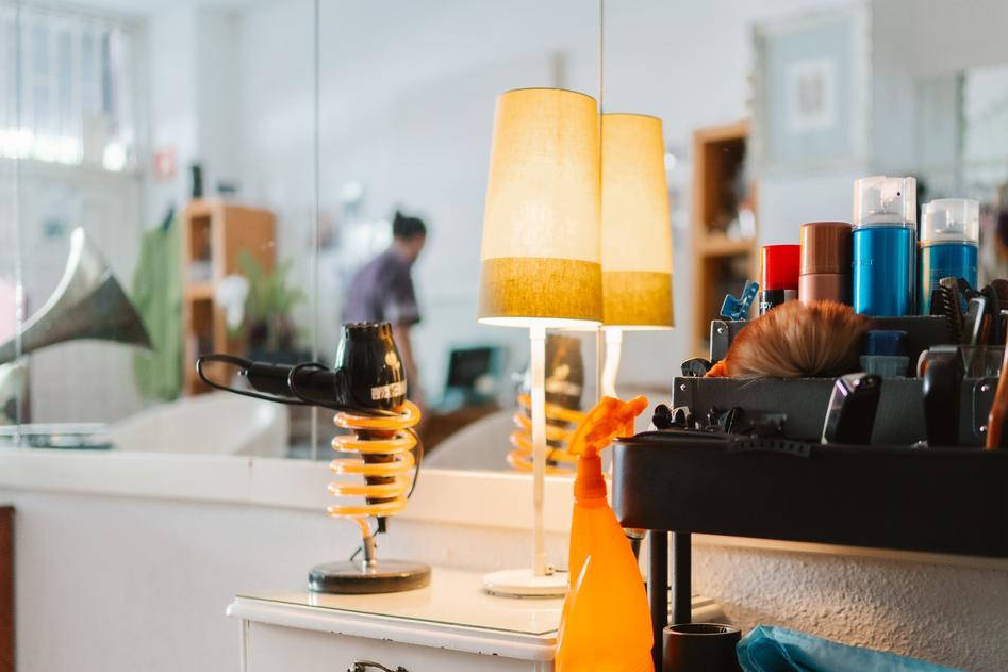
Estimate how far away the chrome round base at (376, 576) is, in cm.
142.2
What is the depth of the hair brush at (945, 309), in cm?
102.0
